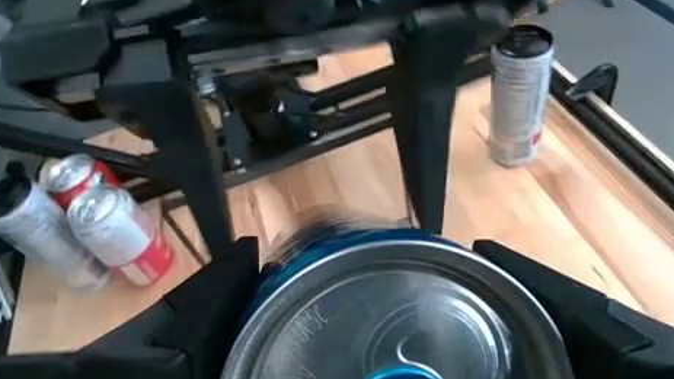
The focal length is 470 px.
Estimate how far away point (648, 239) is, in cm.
46.4
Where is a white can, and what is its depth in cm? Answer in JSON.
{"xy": [25, 219], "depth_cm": 45.5}
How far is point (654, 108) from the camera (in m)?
1.704
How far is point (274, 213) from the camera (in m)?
0.584
